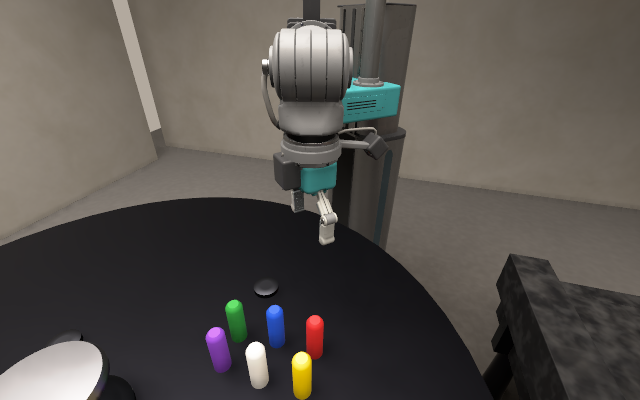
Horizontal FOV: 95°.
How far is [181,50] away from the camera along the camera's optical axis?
2795 millimetres

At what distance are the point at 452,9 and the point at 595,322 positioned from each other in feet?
6.95

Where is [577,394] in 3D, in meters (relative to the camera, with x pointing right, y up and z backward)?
(0.469, -0.354, -0.534)

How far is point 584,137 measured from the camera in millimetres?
2240

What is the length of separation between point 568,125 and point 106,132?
372.5 cm

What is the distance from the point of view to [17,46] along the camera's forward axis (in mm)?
1854

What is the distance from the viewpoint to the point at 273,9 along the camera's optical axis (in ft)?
7.88

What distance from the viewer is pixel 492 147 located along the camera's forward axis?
2.46m

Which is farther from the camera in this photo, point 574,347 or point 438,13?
point 438,13

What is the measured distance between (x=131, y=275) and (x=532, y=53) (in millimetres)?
2685

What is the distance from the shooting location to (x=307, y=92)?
0.28 m

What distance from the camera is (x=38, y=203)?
210.0 cm

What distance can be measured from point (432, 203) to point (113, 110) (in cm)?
283.0

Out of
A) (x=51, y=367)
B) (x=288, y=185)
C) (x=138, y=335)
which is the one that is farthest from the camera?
(x=138, y=335)

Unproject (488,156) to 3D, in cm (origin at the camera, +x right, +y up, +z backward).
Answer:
(143.7, 37.1, -249.9)

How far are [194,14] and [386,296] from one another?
2.98 meters

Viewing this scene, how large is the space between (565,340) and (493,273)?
4.032ft

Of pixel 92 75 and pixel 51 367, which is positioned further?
pixel 92 75

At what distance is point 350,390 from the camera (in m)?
0.46

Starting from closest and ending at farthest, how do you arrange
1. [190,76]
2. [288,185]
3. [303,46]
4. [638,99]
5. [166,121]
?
[303,46]
[288,185]
[638,99]
[190,76]
[166,121]

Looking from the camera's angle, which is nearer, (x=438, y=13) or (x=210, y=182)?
(x=438, y=13)

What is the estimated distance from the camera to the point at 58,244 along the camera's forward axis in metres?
0.74

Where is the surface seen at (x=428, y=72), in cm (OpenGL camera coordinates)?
(85.7, 100.7, -231.6)
